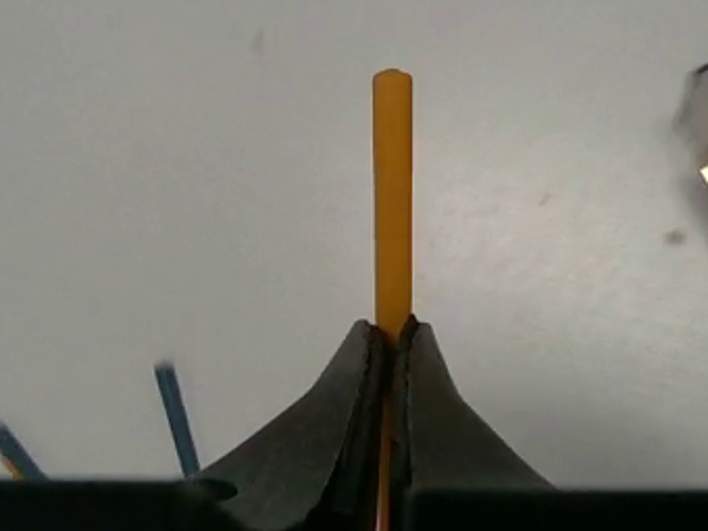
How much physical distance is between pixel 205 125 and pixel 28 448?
0.562 ft

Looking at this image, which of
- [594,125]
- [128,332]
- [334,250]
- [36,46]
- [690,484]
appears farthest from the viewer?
[36,46]

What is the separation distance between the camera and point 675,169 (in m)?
0.32

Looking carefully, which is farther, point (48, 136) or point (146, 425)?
point (48, 136)

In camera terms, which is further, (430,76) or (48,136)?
(48,136)

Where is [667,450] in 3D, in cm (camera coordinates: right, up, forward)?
(12.5, -7.4, 31.7)

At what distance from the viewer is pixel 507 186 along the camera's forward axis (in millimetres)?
343

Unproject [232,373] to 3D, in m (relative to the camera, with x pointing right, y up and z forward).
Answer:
(-0.053, -0.048, 0.370)

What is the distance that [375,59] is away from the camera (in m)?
0.36

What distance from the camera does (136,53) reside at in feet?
1.30

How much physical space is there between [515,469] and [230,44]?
0.33m

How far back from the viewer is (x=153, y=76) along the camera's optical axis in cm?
39.3

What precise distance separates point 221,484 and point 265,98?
0.31m

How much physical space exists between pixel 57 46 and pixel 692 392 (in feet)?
1.09

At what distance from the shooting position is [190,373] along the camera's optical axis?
375 mm

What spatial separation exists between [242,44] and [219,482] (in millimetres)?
326

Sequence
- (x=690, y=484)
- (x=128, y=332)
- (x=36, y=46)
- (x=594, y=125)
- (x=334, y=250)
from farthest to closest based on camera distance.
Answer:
(x=36, y=46) > (x=128, y=332) > (x=334, y=250) > (x=594, y=125) > (x=690, y=484)

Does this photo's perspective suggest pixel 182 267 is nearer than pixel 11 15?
Yes

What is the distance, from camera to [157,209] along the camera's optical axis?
0.39 m

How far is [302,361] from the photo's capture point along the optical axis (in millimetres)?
361

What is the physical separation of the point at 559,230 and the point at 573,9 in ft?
0.31

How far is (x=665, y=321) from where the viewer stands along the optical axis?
32.1cm

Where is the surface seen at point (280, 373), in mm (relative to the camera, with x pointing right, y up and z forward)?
(-32, -47, 364)
